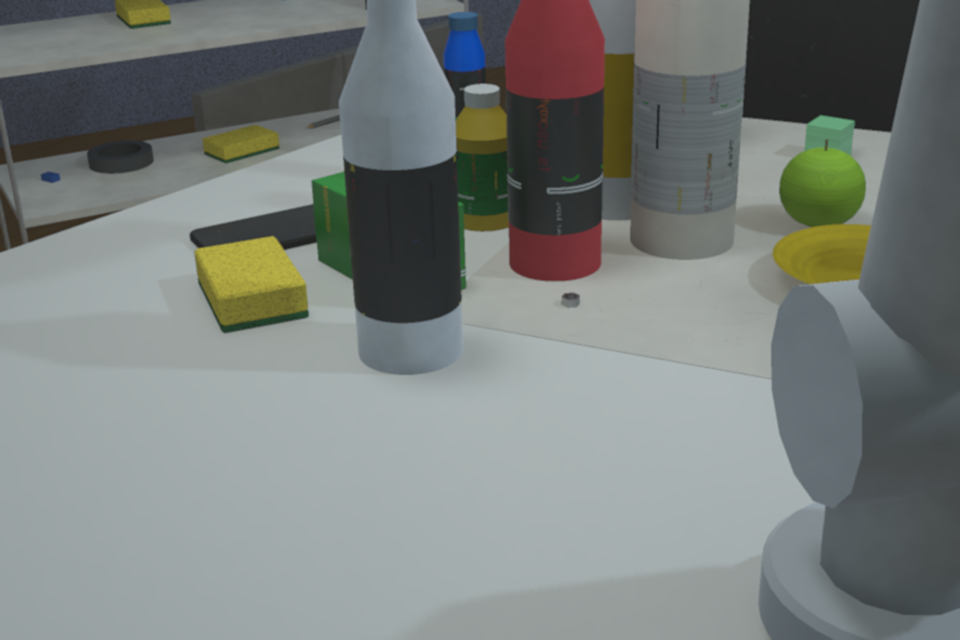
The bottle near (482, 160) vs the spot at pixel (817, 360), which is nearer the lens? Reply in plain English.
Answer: Checking the bottle near (482, 160) against the spot at pixel (817, 360), the one with less depth is the spot at pixel (817, 360).
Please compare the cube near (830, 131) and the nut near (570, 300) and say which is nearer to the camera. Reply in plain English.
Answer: Looking at the cube near (830, 131) and the nut near (570, 300), what sits nearer the lens is the nut.
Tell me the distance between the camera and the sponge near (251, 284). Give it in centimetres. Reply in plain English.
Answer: The sponge near (251, 284) appears at a camera distance of 96.1 centimeters.
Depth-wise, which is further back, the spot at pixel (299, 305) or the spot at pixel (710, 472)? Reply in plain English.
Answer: Between the spot at pixel (299, 305) and the spot at pixel (710, 472), the more distant from the lens is the spot at pixel (299, 305).
